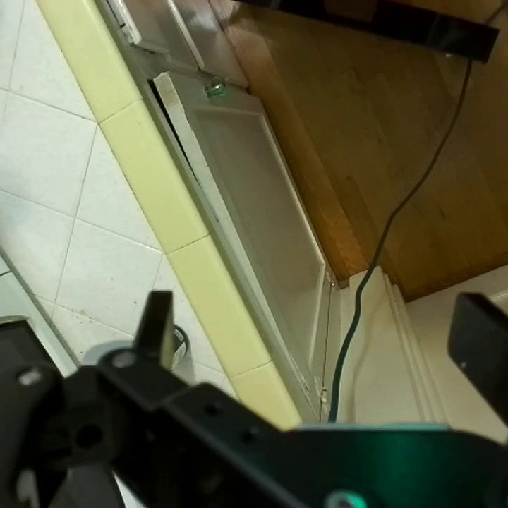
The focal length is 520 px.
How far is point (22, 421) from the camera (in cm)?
9.4
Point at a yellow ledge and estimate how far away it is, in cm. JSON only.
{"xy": [68, 22], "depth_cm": 52.7}
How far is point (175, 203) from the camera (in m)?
0.552
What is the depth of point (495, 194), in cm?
127.9
